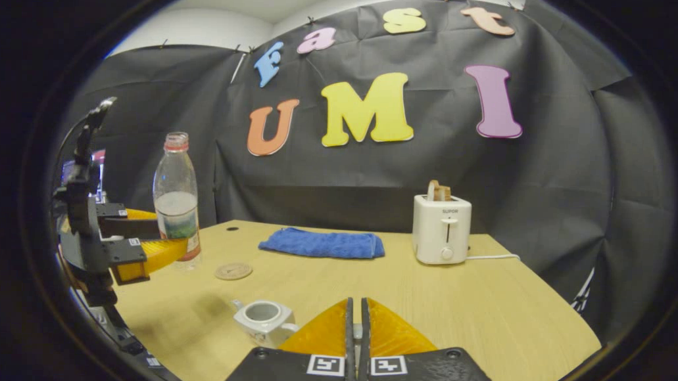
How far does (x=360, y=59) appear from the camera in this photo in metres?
0.729

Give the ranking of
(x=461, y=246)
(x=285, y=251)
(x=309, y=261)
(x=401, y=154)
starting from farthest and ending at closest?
(x=401, y=154) → (x=285, y=251) → (x=309, y=261) → (x=461, y=246)

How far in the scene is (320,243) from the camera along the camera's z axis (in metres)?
0.566

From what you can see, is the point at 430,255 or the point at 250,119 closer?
the point at 430,255

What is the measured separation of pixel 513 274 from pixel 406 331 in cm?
41.0

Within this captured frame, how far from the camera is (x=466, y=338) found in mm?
163

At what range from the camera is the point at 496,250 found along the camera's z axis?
43.0 cm

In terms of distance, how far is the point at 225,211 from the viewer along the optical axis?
3.546ft

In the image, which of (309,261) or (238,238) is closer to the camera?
(309,261)

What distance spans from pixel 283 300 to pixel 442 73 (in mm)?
838

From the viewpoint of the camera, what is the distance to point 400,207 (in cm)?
67.2

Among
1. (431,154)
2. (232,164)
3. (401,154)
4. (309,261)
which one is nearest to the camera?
(309,261)

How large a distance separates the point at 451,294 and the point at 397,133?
562 mm

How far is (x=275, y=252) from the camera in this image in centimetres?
54.4

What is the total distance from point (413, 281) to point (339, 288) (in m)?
0.144

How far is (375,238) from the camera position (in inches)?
23.62

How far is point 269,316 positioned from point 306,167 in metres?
0.697

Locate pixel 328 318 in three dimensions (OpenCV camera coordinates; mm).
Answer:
(-8, 85, 103)

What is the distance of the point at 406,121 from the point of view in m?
0.636

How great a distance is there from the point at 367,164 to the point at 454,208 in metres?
0.391

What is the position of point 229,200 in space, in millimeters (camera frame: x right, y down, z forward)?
(-616, 53, 1073)

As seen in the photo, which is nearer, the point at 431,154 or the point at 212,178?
the point at 431,154

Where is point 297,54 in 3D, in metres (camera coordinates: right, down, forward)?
(-0.252, -0.859, 0.916)
